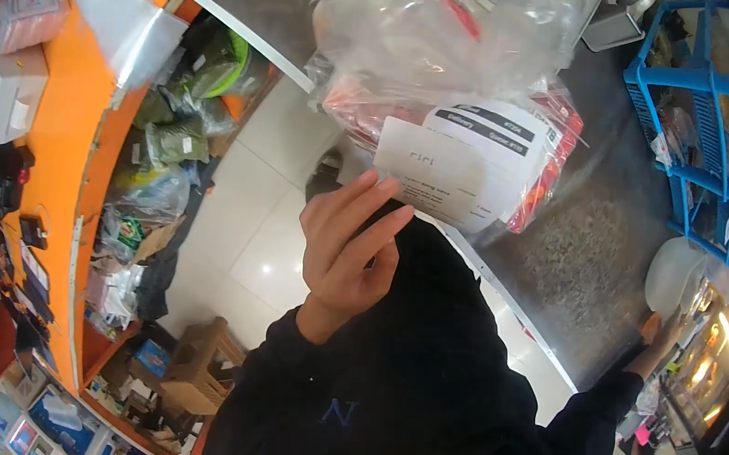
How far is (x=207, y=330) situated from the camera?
1.370 metres

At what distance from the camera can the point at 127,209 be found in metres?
0.715

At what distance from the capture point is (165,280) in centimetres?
123.2

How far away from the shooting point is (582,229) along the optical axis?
335 millimetres

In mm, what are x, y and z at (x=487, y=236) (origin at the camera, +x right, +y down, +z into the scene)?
(155, 12, 334)

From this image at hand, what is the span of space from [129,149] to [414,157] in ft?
3.569

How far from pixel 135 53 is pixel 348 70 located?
34.6 centimetres

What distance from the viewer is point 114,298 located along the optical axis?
3.163ft

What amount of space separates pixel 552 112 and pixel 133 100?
529 millimetres

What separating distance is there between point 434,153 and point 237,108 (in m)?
0.922

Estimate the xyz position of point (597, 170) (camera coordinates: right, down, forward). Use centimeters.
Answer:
(34.0, -7.6, 30.3)

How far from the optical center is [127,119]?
0.321m

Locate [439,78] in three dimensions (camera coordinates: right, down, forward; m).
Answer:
(0.045, -0.085, 0.145)

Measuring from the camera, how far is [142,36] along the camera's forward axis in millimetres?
230

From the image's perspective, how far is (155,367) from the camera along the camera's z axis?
1.161 metres

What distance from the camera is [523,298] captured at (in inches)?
14.75
